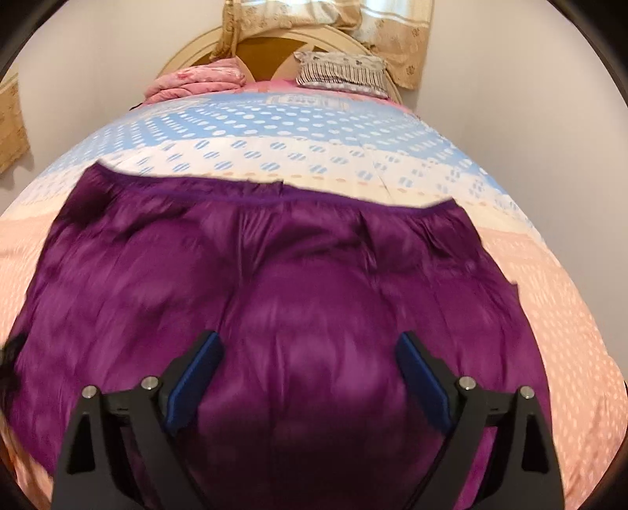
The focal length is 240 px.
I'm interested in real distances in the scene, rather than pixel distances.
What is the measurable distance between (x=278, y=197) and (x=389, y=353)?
0.137 meters

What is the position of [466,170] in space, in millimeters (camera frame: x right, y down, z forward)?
(362, -224, 430)

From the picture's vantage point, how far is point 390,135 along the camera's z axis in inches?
20.24

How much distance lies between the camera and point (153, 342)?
0.358ft

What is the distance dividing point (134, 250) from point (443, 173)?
491mm

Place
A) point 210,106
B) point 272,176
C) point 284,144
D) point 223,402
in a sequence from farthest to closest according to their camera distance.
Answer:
point 210,106 → point 284,144 → point 272,176 → point 223,402

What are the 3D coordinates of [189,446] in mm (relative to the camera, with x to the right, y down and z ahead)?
(-49, 74, 71)

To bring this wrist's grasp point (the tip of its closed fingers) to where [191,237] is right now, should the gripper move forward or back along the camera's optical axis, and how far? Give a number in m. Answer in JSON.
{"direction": "forward", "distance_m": 0.029}

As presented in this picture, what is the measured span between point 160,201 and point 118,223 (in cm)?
4.4

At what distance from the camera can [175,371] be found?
0.245 ft

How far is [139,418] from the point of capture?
0.048m

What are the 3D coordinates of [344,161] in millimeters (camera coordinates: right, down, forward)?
(60, -175, 361)

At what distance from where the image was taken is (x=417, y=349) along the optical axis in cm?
9.3

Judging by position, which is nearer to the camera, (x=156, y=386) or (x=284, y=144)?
(x=156, y=386)

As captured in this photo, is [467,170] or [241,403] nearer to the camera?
[241,403]

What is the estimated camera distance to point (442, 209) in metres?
0.185

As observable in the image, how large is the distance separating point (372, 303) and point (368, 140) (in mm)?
439

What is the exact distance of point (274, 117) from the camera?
523 mm

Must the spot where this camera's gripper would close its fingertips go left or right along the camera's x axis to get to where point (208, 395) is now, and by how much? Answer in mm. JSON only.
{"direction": "left", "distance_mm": 43}

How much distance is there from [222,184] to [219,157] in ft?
0.648

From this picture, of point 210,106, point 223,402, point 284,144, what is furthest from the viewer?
point 210,106

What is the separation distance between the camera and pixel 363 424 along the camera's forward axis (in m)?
0.089

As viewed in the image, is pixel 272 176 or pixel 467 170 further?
pixel 467 170

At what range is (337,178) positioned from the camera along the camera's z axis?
31.7cm

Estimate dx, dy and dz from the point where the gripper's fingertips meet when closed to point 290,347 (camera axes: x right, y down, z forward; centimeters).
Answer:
(-0.9, 0.0, -2.0)

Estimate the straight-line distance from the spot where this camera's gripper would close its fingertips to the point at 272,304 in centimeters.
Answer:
2.7

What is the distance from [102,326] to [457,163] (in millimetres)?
662
